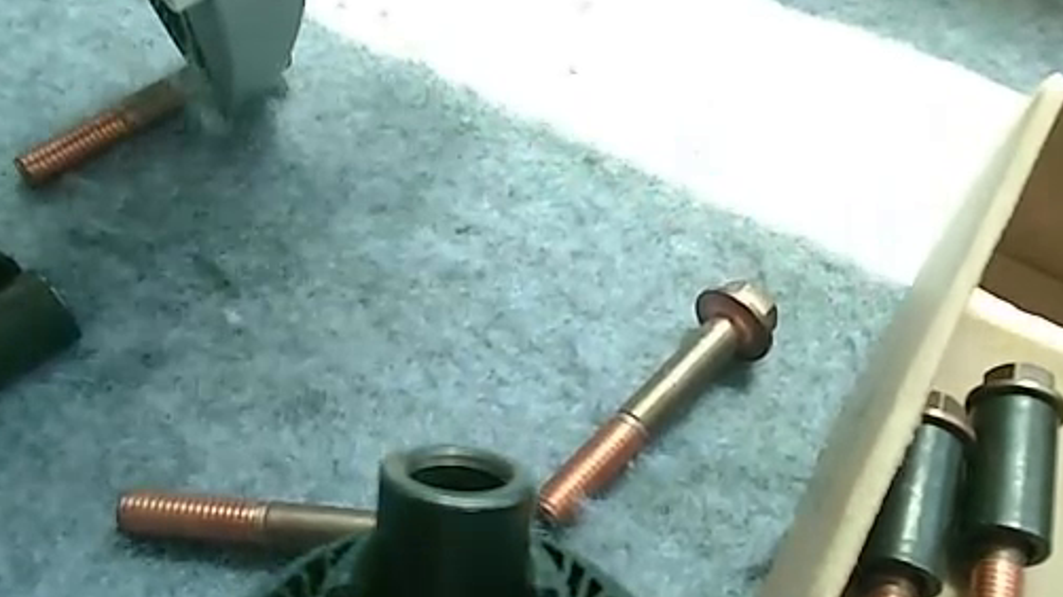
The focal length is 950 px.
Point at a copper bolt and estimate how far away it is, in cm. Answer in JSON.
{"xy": [155, 102], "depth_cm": 24.6}
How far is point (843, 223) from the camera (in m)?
0.26
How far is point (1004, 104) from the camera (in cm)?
28.9
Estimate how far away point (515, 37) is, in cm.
28.3
